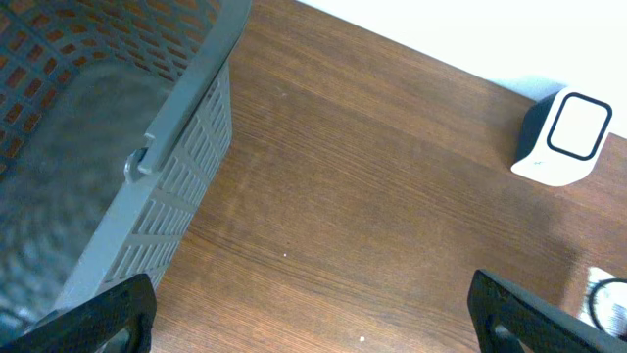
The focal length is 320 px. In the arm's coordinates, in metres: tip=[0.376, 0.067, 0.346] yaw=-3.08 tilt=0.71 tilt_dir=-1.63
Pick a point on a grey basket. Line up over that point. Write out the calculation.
Grey basket: at (147, 157)
Where the gripper would land: (286, 265)
Gap right in the picture ≈ -0.091 m
Gap up in the picture ≈ 0.067 m
Picture right, in the arm's axes = (cos(yaw), sin(yaw)) = (cos(-3.08), sin(-3.08)) = (-0.998, -0.062)
Picture up, in the arm's axes = (-sin(yaw), cos(yaw)) = (0.062, -0.998)
Move = gap right × picture right + gap up × picture up = -0.091 × (-0.998, -0.062) + 0.067 × (0.062, -0.998) = (0.095, -0.061) m
New position = tip + move = (0.376, 0.067) + (0.095, -0.061) = (0.471, 0.006) m
Distance to move = √(0.095² + (-0.061)²) = 0.113 m
Lined up before moving (within 0.02 m)? 0.113 ≥ 0.02, so no
